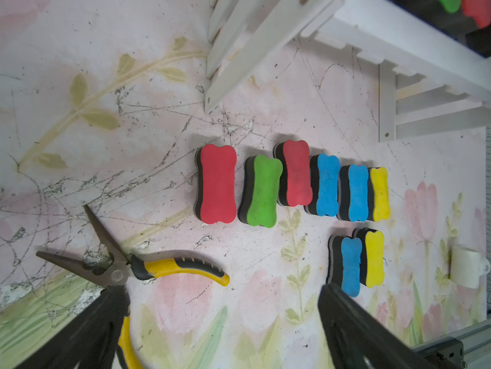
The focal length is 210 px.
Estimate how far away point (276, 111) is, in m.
0.253
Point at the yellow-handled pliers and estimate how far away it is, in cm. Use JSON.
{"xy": [108, 277], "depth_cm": 17.0}
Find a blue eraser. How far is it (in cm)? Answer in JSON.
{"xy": [352, 245], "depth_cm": 27.1}
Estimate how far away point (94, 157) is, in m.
0.178
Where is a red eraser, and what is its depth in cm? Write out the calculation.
Location: (214, 159)
Endpoints: (198, 183), (234, 184)
Size in the image = sqrt((234 - 198)^2 + (184 - 183)^2) = 36 px
Actual size: about 3.6 cm
Depth = focal length * actual size / size in the image = 210 * 3.6 / 36 = 21.0 cm
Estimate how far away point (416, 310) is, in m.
0.352
